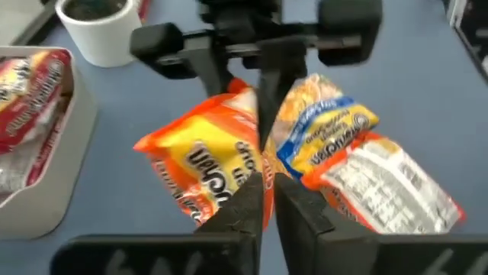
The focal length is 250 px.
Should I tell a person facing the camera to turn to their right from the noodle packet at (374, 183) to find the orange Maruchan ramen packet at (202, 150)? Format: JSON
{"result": "yes"}
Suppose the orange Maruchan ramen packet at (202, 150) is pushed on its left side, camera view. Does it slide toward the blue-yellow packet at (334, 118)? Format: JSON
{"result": "yes"}
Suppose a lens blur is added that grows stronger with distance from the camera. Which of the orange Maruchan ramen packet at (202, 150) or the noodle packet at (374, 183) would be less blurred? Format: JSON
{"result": "the orange Maruchan ramen packet"}
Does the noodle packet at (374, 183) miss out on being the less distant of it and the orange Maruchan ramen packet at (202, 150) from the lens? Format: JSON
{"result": "yes"}
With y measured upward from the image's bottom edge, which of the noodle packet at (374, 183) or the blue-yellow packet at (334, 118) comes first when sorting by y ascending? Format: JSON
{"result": "the noodle packet"}
